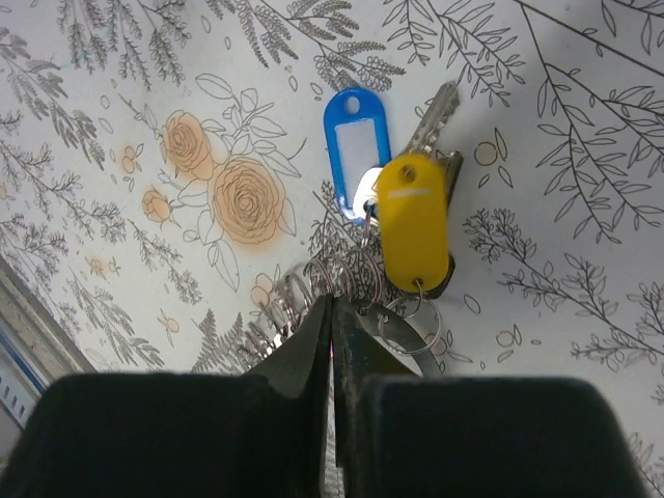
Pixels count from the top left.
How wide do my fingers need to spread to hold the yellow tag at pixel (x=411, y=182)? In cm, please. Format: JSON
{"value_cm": 2.2}
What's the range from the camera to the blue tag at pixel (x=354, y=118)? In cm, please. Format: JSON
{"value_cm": 14.4}
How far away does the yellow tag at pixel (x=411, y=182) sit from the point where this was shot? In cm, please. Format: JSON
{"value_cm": 13.2}
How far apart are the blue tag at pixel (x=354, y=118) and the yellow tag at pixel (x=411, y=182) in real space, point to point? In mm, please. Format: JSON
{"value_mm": 33}
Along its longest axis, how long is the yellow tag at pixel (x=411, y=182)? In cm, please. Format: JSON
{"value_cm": 4.8}
